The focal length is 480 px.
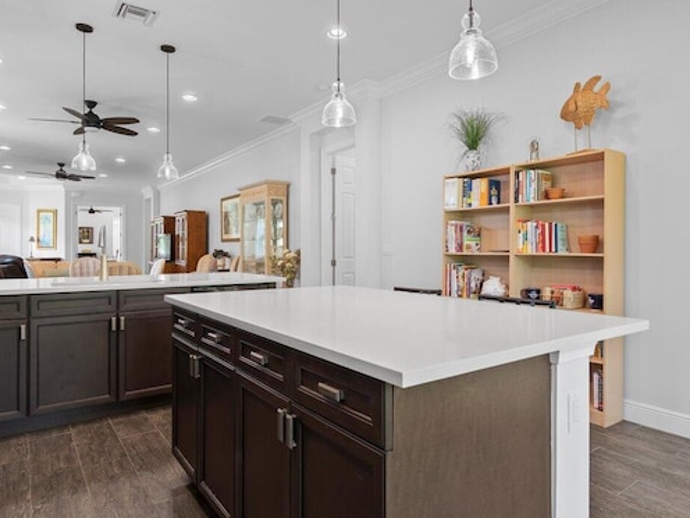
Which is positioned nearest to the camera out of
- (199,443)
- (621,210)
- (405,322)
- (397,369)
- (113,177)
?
(397,369)

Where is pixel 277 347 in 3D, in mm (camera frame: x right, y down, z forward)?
(-203, 265, 1432)

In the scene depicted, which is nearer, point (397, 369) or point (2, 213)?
point (397, 369)

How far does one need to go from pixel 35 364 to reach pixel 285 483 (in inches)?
89.6

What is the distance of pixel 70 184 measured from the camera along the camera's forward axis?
39.5 ft

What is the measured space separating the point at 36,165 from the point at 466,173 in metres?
9.39

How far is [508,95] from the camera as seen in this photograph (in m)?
3.85

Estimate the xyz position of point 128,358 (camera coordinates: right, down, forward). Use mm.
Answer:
(-1455, 669, 3203)

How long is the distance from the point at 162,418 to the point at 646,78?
382cm

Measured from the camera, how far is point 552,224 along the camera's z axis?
331 centimetres

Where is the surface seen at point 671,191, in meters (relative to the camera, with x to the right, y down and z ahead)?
(1.97, -0.41, 2.90)

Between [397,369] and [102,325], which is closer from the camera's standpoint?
[397,369]

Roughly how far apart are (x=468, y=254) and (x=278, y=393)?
8.98 feet

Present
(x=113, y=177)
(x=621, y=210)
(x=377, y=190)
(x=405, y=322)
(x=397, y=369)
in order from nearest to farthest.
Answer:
(x=397, y=369)
(x=405, y=322)
(x=621, y=210)
(x=377, y=190)
(x=113, y=177)

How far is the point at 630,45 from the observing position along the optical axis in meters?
3.09

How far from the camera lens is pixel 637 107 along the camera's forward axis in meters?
3.05

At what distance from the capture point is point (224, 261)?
8.19m

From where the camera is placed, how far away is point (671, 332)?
9.59ft

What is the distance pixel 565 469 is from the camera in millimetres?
1454

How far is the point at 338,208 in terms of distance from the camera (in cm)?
613

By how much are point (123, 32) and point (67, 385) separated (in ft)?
9.01

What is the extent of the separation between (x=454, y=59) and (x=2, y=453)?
123 inches

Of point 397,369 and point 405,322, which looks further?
point 405,322
